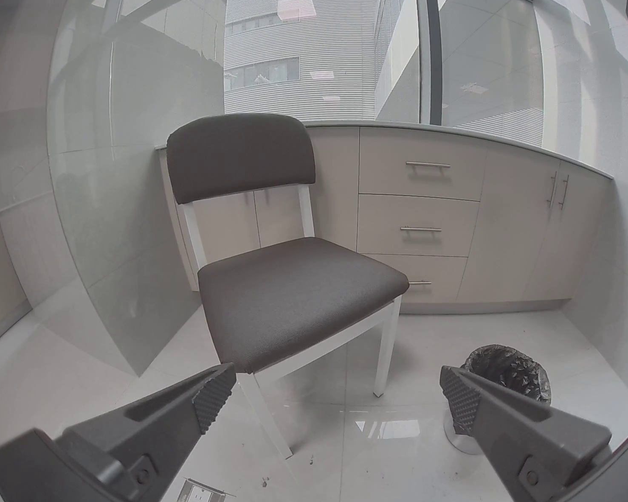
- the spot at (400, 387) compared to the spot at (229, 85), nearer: The spot at (400, 387)
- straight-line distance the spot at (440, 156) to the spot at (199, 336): 118.0 cm
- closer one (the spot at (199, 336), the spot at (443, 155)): The spot at (443, 155)
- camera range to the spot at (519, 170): 57.0 cm
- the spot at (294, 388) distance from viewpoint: 64.6 cm
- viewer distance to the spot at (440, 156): 62.3 cm
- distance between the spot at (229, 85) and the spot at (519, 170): 149.3 cm
